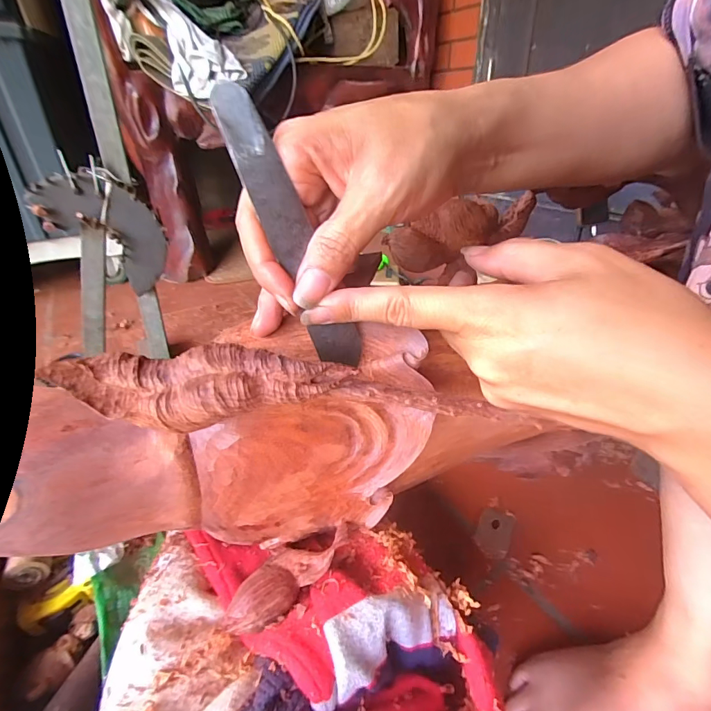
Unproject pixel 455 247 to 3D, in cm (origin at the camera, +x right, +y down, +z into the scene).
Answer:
(6.7, -7.2, 26.7)

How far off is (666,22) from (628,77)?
0.036m

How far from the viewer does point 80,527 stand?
17.2 centimetres

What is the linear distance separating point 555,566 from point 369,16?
4.225 ft

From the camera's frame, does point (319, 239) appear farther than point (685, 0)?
No

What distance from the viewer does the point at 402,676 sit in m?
0.207

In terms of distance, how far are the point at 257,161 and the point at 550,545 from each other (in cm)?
44.6

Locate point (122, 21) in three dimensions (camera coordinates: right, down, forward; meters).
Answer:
(-0.446, -0.638, 0.767)

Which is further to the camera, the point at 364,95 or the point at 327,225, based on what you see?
the point at 364,95

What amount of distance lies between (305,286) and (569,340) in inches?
4.20

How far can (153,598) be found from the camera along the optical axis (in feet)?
0.696

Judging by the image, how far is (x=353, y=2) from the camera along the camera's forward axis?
3.299ft

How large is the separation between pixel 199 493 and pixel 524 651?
31.8cm

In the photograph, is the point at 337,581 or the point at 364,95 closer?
the point at 337,581

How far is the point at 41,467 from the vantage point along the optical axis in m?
0.166

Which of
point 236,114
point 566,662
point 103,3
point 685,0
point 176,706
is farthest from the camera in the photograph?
point 103,3

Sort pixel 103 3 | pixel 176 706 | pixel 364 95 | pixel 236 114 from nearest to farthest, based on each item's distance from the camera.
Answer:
pixel 236 114, pixel 176 706, pixel 103 3, pixel 364 95

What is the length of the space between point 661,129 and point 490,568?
1.262ft

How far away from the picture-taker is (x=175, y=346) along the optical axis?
0.768 meters

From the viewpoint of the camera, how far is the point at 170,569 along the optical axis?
22.5 centimetres

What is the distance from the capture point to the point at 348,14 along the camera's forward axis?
102.0cm

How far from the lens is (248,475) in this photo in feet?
0.625

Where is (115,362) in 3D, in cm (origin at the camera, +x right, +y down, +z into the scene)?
(-8.8, 0.2, 14.7)
